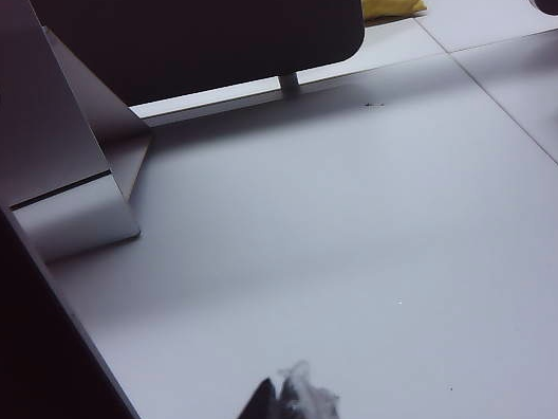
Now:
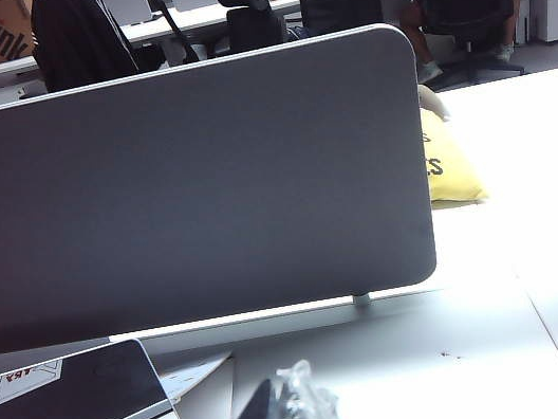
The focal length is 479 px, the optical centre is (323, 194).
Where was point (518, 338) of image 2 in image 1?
[442, 87]
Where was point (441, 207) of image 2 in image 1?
[377, 24]
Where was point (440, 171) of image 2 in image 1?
out of view
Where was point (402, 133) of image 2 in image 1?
out of view
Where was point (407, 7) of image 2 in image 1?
out of view
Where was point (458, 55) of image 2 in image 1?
out of view
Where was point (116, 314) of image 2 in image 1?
hidden
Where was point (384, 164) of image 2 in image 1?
out of view
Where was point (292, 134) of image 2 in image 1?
out of view
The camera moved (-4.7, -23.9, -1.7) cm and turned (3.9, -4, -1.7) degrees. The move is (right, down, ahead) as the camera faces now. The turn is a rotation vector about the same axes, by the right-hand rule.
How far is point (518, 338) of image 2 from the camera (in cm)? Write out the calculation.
Same point in image 1: (442, 87)
Lens distortion: small
Without the rotation = (442, 87) rotated by (-3.9, 4, 1.7) degrees = (479, 123)
Parallax in y = 123 - 338 = -215 px
Pixels from centre = 123 - 194 = -71 px
Depth = (focal length × move down - pixels from centre × move ahead) / parallax = (479 × (-23.9) - (-71) × (-1.7)) / (-215) = (-11448.1 - 120.7) / (-215) = -11568.8 / (-215) = 53.8 cm
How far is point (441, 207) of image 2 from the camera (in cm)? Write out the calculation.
Same point in image 1: (377, 24)
Lens distortion: small
Without the rotation = (377, 24) rotated by (-3.9, 4, 1.7) degrees = (414, 60)
Parallax in y = 60 - 207 = -147 px
Pixels from centre = 60 - 194 = -134 px
Depth = (focal length × move down - pixels from centre × move ahead) / parallax = (479 × (-23.9) - (-134) × (-1.7)) / (-147) = (-11448.1 - 227.8) / (-147) = -11675.9 / (-147) = 79.4 cm
